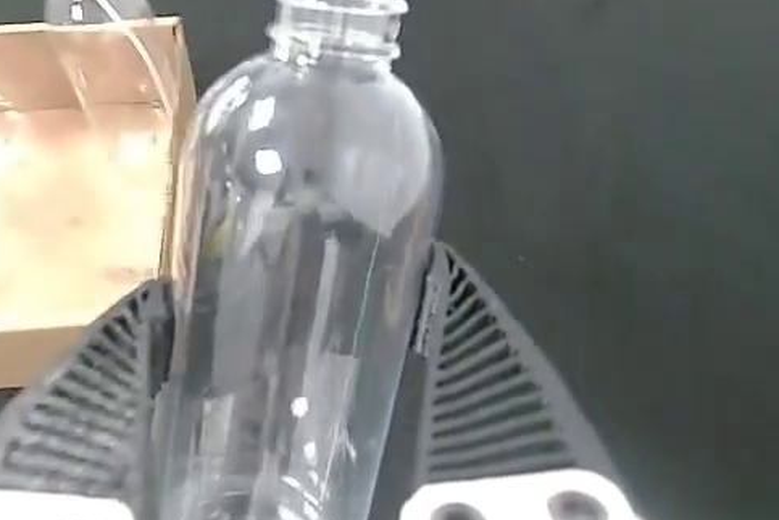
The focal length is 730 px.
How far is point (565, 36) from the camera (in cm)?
35.3
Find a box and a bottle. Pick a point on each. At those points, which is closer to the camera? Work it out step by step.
Box: pixel (42, 212), depth ≈ 32.2 cm
Bottle: pixel (312, 180), depth ≈ 10.6 cm
Compare the depths: 10.6 < 32.2
Closer to the camera: bottle
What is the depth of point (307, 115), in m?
0.106
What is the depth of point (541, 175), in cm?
31.1
